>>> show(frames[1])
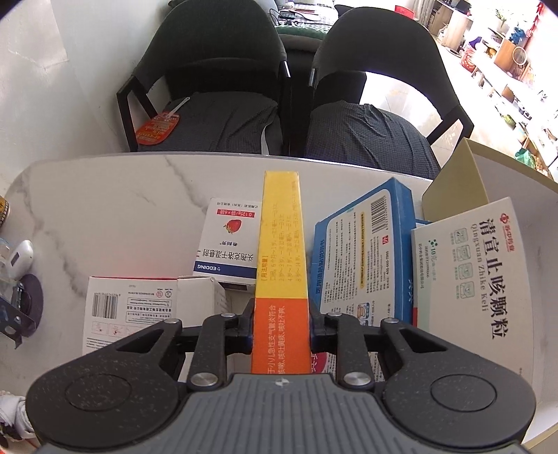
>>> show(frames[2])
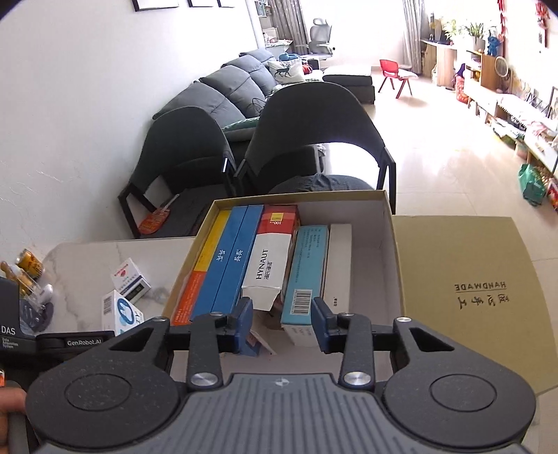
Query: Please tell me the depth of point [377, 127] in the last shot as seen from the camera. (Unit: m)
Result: Around 2.168 meters
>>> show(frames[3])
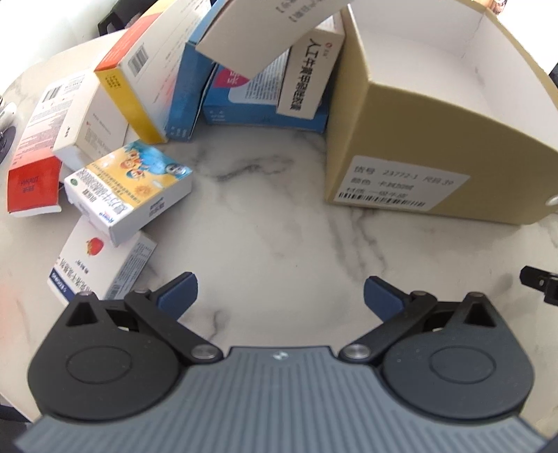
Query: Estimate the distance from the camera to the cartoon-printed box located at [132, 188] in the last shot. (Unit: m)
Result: Around 0.165 meters
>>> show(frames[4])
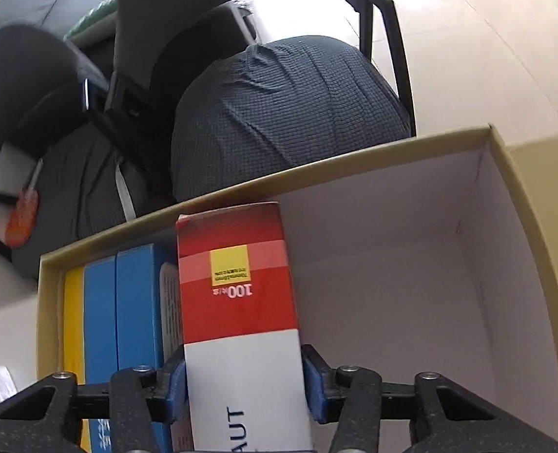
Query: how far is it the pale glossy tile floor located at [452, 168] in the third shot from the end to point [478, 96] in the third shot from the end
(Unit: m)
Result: Around 1.444 meters
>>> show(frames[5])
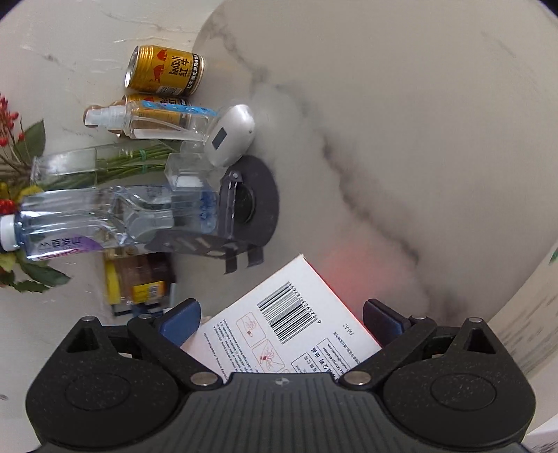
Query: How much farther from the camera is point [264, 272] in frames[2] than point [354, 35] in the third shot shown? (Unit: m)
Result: 0.162 meters
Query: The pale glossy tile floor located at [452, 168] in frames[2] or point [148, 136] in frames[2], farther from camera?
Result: The pale glossy tile floor located at [452, 168] in frames[2]
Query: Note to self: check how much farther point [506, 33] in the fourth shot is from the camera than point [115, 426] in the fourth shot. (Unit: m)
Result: Around 1.100 meters
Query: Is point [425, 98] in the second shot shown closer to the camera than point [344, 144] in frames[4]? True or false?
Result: False
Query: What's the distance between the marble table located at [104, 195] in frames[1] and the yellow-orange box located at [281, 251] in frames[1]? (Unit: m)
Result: Around 0.287 meters
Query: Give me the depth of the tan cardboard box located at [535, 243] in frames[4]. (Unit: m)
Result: Around 0.115 meters
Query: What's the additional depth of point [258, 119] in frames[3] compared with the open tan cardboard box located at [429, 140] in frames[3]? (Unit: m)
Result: Around 0.107 meters
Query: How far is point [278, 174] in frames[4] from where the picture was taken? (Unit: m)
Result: Around 0.149 meters
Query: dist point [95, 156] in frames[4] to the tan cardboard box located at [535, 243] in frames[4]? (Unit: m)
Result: Around 0.906 meters
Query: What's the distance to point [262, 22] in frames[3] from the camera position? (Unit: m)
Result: Around 0.102 meters
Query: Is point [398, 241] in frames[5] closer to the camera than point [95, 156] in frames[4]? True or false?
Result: True
